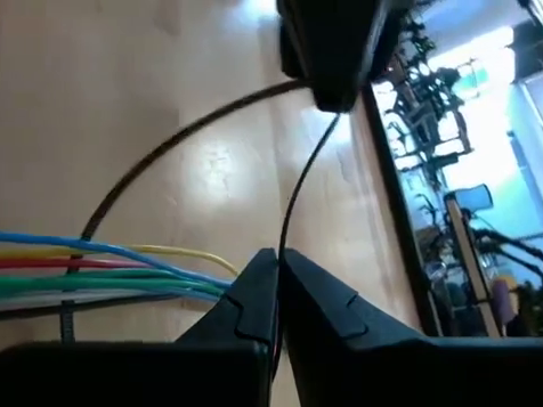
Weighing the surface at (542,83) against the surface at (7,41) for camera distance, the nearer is the surface at (7,41).
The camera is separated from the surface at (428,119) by three hundred fifty-three centimetres.
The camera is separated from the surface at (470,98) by three hundred sixty-seven centimetres.
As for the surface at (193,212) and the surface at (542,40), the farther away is the surface at (542,40).
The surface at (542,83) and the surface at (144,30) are four hundred forty-three centimetres apart.
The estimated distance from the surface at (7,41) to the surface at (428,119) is three hundred eighty-two centimetres.
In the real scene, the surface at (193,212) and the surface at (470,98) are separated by four hundred thirteen centimetres, point to point.
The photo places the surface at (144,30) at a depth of eighteen centimetres.
